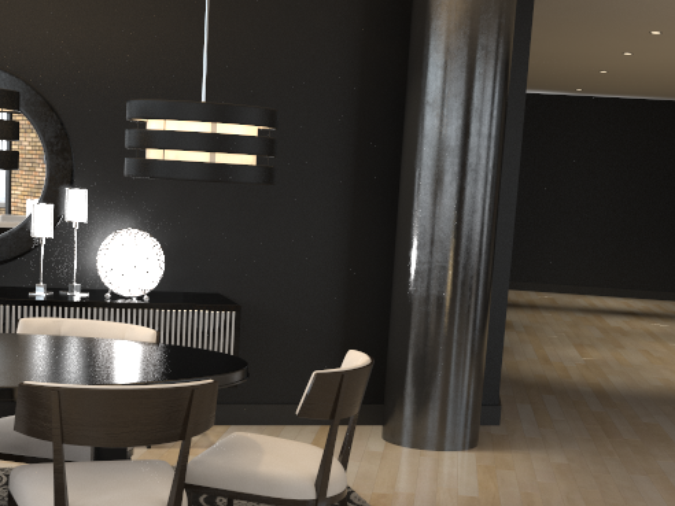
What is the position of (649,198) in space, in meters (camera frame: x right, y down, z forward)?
(4.33, -0.74, 17.12)

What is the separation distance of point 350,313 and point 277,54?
1.52 meters

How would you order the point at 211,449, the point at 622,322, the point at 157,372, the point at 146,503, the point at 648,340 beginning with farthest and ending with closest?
the point at 622,322 → the point at 648,340 → the point at 211,449 → the point at 157,372 → the point at 146,503

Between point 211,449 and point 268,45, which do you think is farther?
point 268,45

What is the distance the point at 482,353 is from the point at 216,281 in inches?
61.0

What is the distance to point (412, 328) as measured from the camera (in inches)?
261

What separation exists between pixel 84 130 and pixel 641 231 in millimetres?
11928

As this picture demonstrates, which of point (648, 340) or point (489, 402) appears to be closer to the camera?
point (489, 402)

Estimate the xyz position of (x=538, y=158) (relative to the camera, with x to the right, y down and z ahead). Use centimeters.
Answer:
(280, -129, 1723)

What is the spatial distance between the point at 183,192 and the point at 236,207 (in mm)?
314

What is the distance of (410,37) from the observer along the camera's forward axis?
6.72 meters

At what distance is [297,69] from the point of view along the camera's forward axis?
22.7ft

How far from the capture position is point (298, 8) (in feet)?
22.6

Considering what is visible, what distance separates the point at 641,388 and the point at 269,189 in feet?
12.5

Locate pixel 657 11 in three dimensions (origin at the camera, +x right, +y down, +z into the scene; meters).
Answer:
(2.27, -1.69, 8.93)

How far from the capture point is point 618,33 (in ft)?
33.7

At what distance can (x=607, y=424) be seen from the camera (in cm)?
771

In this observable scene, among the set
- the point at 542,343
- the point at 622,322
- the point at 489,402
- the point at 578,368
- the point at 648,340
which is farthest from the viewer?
the point at 622,322

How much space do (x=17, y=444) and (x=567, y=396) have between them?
5012 millimetres

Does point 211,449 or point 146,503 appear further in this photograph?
point 211,449

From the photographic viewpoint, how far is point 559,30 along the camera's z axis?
1031 centimetres

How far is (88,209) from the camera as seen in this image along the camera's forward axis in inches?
262

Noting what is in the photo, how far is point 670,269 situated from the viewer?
17130mm
